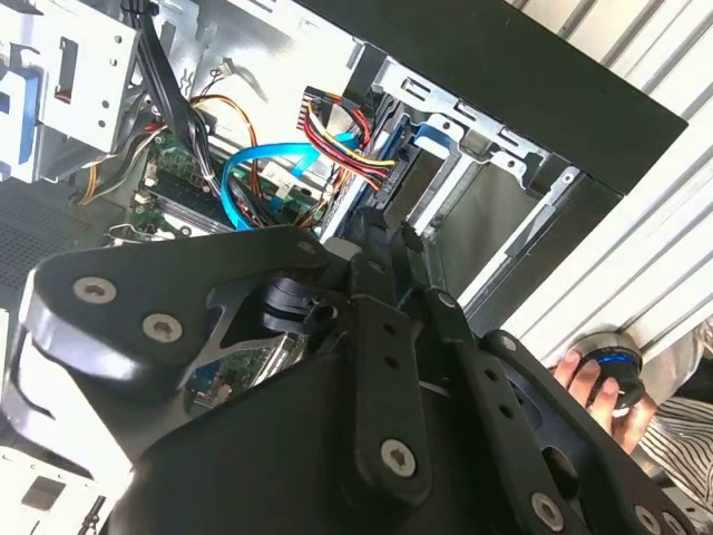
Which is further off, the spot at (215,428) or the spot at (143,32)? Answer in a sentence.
Comparing the spot at (215,428) with the spot at (143,32), the object at greater depth is the spot at (143,32).
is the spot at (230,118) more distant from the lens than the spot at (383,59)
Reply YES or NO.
YES.
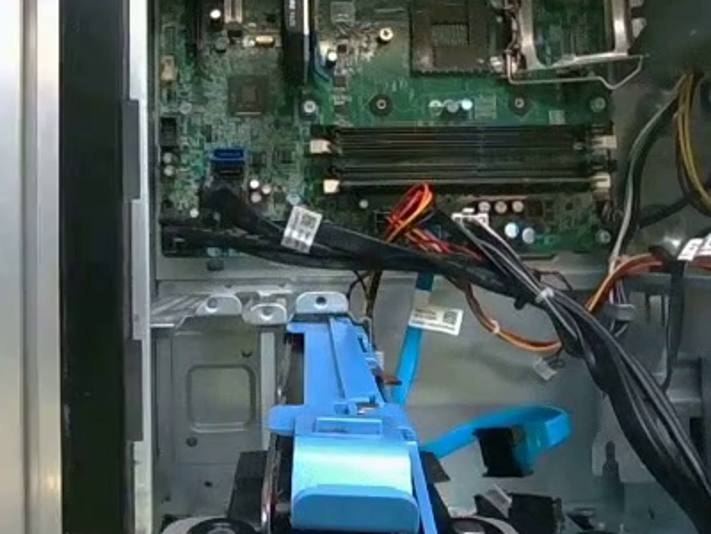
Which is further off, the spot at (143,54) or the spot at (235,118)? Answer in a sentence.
Comparing the spot at (143,54) with the spot at (235,118), the object at greater depth is the spot at (235,118).
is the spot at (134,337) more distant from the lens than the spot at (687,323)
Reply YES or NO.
NO.
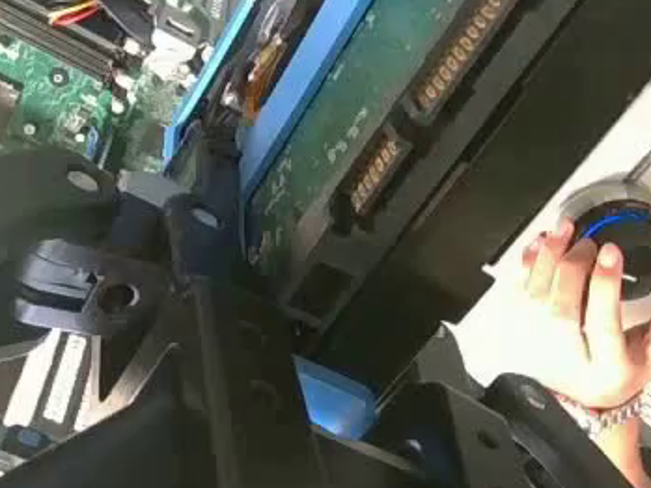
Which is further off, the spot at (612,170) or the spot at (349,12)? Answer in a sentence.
Comparing the spot at (612,170) with the spot at (349,12), the object at greater depth is the spot at (612,170).
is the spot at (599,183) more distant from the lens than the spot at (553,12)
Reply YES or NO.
YES.
